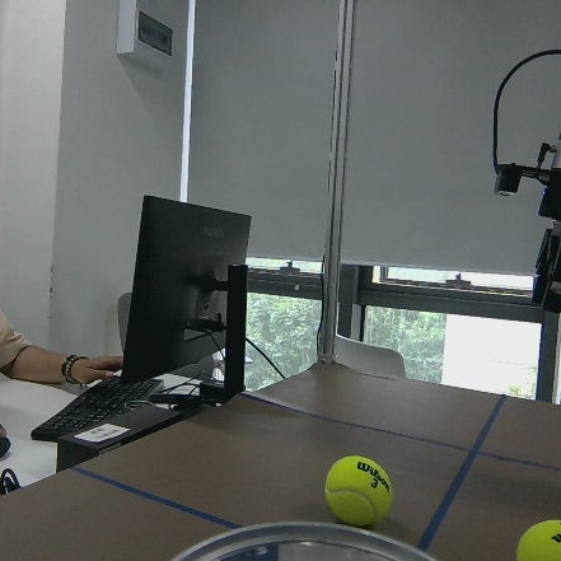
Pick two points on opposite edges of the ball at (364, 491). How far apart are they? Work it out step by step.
Real span ≈ 6.8 cm
Edge pixels: (325, 491), (392, 491)
Span in the image = 392 - 325 = 67 px
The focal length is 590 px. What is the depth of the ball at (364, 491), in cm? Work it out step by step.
Depth = focal length * real span / span in the image = 590 * 6.8 / 67 = 59.9 cm
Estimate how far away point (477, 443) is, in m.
0.890
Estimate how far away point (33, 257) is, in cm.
227.0
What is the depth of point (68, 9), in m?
2.208
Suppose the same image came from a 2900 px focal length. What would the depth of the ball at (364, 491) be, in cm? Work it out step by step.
Depth = focal length * real span / span in the image = 2900 * 6.8 / 67 = 294.3 cm
